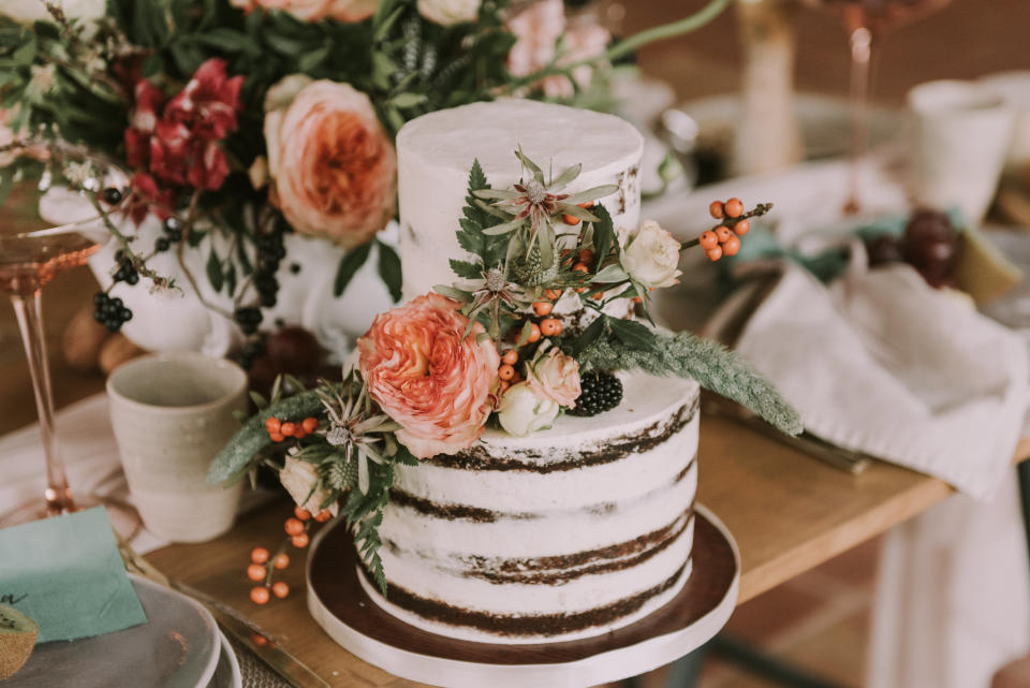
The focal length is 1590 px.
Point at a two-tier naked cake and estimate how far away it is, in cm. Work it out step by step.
Pixel: (552, 482)
Edge pixels: (509, 100), (552, 637)
Size in the image = √((552 - 509)² + (637 - 100)²) = 539 px
True size ≈ 27.2 cm
Depth = focal length × true size / size in the image = 1590 × 27.2 / 539 = 80.2 cm
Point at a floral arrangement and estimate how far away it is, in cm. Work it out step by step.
Pixel: (496, 348)
Edge pixels: (212, 481), (770, 206)
Size in the image = √((770 - 212)² + (481 - 206)²) = 622 px
True size ≈ 29.9 cm
Depth = focal length × true size / size in the image = 1590 × 29.9 / 622 = 76.4 cm
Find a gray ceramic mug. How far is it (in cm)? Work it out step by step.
Pixel: (176, 440)
Edge pixels: (170, 354), (185, 541)
Size in the image = √((185 - 170)² + (541 - 354)²) = 188 px
True size ≈ 11.0 cm
Depth = focal length × true size / size in the image = 1590 × 11.0 / 188 = 93.0 cm
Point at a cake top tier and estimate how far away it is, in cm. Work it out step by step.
Pixel: (524, 131)
Edge pixels: (397, 135), (642, 140)
Size in the image = √((642 - 397)² + (140 - 135)²) = 245 px
True size ≈ 12.4 cm
Depth = focal length × true size / size in the image = 1590 × 12.4 / 245 = 80.5 cm
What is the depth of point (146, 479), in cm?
93.2
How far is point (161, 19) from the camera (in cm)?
94.6
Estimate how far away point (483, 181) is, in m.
0.751
